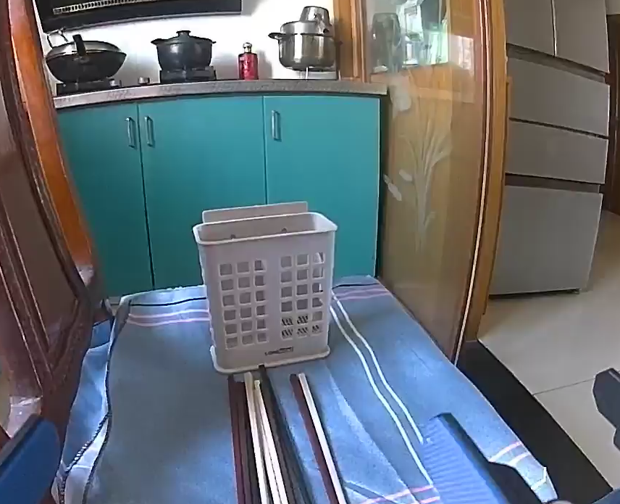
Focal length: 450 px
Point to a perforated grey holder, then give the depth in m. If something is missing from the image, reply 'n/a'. (269,294), 0.46 meters
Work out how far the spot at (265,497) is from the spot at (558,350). 1.41 meters
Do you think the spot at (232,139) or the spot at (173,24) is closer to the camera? the spot at (232,139)
